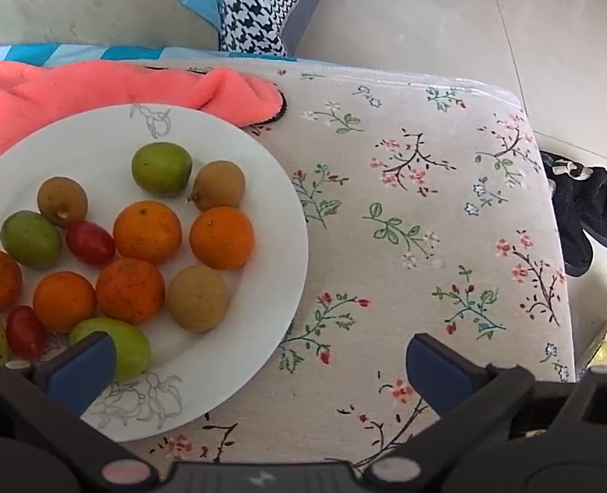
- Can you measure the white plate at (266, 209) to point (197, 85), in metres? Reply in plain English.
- Taking depth into account, the white plate at (266, 209) and point (197, 85) are 0.107 meters apart.
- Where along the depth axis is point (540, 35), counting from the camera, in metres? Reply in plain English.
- Along the camera's viewing axis, point (540, 35) is 1.106 meters out.
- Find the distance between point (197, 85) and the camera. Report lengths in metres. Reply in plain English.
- The distance from the camera to point (197, 85) is 0.280 meters.
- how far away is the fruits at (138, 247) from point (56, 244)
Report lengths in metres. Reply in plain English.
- Measured point to point, point (56, 244) and the fruits at (138, 247) are 0.046 meters apart.
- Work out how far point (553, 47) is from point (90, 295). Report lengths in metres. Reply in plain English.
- The Euclidean distance from point (553, 47) to point (90, 295) measures 1.339 meters.
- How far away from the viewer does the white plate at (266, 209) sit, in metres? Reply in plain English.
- The distance from the camera to the white plate at (266, 209) comes out to 0.239 meters.
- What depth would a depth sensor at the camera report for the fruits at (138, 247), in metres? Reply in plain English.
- From the viewpoint of this photo, the fruits at (138, 247) are 0.205 meters away.
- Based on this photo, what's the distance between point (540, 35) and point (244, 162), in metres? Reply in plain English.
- The vector from point (540, 35) to point (244, 162) has a length of 1.256 meters.
